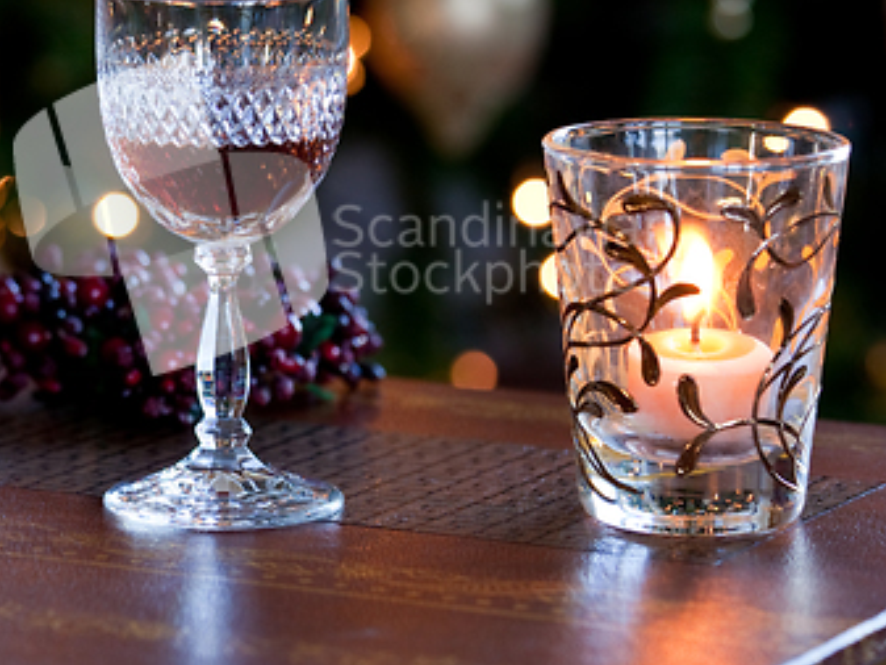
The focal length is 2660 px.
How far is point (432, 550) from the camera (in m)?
0.61
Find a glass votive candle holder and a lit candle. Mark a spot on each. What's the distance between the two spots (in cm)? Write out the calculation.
Glass votive candle holder: at (692, 314), depth ≈ 61.9 cm
Lit candle: at (695, 358), depth ≈ 61.6 cm
Gap across the image ≈ 1.0 cm
Depth gap = 61.9 - 61.6 = 0.3 cm
Distance = √(gap across the image² + depth gap²) = √(1.0² + 0.3²) = 1.0 cm
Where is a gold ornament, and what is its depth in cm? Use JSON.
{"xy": [456, 1], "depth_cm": 108.0}
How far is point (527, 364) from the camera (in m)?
1.45
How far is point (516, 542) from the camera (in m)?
0.62
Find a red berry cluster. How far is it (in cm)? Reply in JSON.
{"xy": [114, 348], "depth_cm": 71.8}
